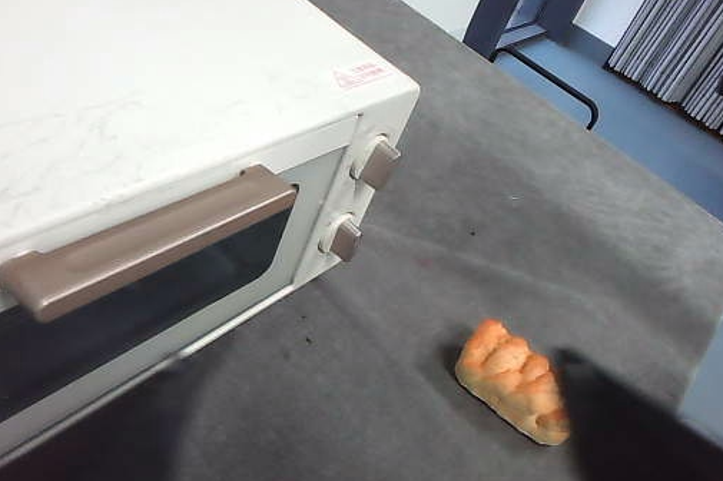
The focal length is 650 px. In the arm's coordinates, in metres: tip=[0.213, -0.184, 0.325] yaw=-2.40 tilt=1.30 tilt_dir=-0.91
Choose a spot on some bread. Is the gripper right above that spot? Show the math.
Bread: at (516, 380)
Spot straight below the gripper: below the picture
Error right in the picture ≈ 0.188 m
Error up in the picture ≈ 0.243 m
Picture right, in the arm's axes = (cos(yaw), sin(yaw)) = (cos(-2.40), sin(-2.40)) = (-0.737, -0.675)
Picture up, in the arm's axes = (-sin(yaw), cos(yaw)) = (0.675, -0.737)
Move = error right × picture right + error up × picture up = 0.188 × (-0.737, -0.675) + 0.243 × (0.675, -0.737) = (0.025, -0.306) m
Target = tip + move = (0.213, -0.184) + (0.025, -0.306) = (0.238, -0.490) m
Distance to move = √(0.025² + (-0.306)²) = 0.307 m
Lined up (within 0.02 m)? 0.307 ≥ 0.02, so no
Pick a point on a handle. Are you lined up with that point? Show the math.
Handle: at (142, 245)
Spot straight below the gripper: below the picture
Error right in the picture ≈ -0.072 m
Error up in the picture ≈ 0.127 m
Picture right, in the arm's axes = (cos(yaw), sin(yaw)) = (cos(-2.40), sin(-2.40)) = (-0.737, -0.675)
Picture up, in the arm's axes = (-sin(yaw), cos(yaw)) = (0.675, -0.737)
Move = error right × picture right + error up × picture up = -0.072 × (-0.737, -0.675) + 0.127 × (0.675, -0.737) = (0.139, -0.045) m
Target = tip + move = (0.213, -0.184) + (0.139, -0.045) = (0.352, -0.229) m
Distance to move = √(0.139² + (-0.045)²) = 0.146 m
Lined up (within 0.02 m)? 0.146 ≥ 0.02, so no
